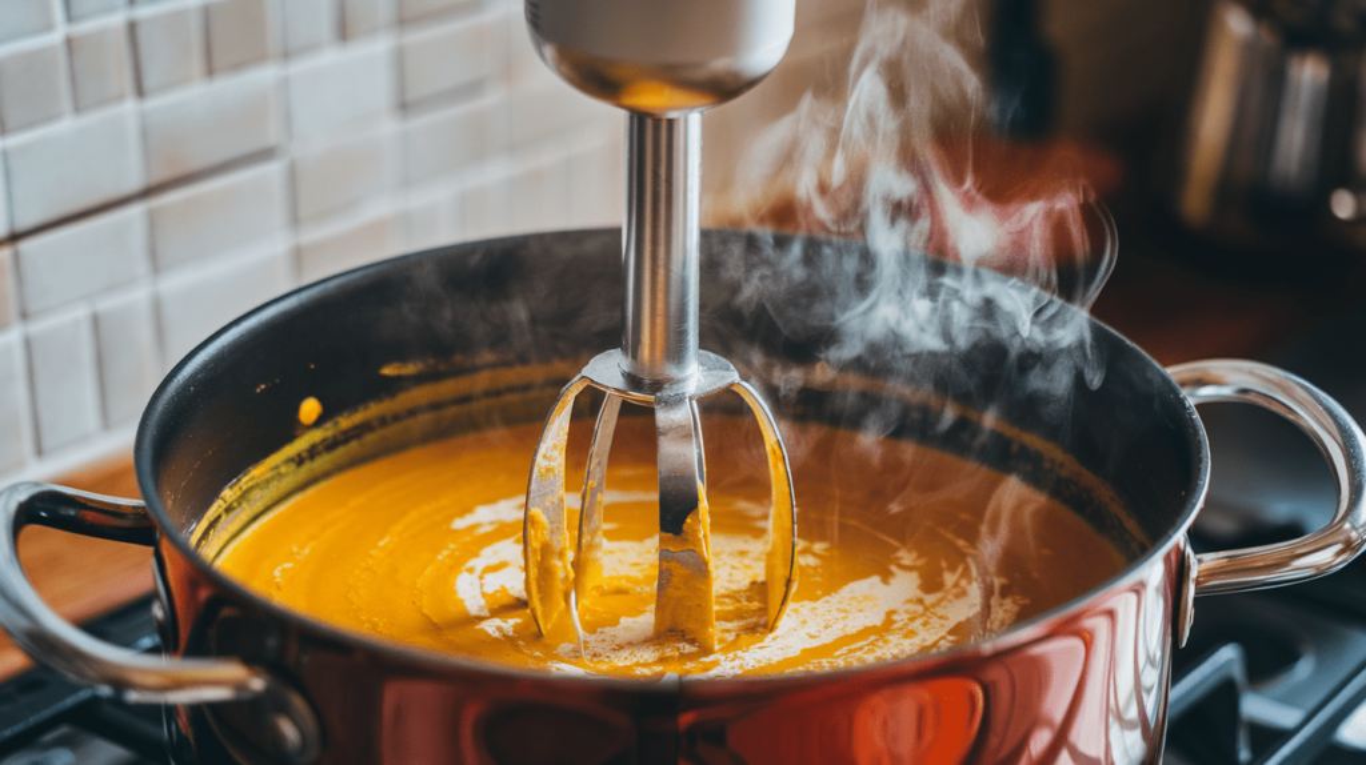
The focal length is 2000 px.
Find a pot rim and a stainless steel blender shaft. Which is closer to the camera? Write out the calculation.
Pot rim: at (584, 680), depth ≈ 43.8 cm
Stainless steel blender shaft: at (671, 399), depth ≈ 52.9 cm
Compare the depths: 43.8 < 52.9
Closer to the camera: pot rim
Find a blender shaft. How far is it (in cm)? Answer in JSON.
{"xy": [663, 245], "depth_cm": 51.1}
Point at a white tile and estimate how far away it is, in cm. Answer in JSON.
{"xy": [63, 380], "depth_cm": 68.1}
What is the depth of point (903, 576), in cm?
64.3
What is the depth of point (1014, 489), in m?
0.670
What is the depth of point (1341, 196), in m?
0.910
